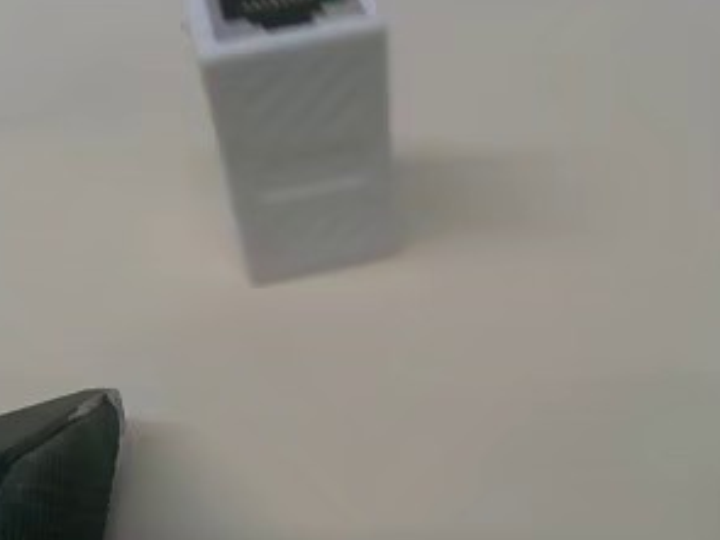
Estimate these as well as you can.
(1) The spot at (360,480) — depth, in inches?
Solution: 4.1in
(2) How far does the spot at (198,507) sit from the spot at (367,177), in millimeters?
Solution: 42mm
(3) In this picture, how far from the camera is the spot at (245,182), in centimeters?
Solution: 10.9cm
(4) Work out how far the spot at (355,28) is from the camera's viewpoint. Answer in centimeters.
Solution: 9.9cm
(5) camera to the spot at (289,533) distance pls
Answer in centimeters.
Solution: 9.9cm
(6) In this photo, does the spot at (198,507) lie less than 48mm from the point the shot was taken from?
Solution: No
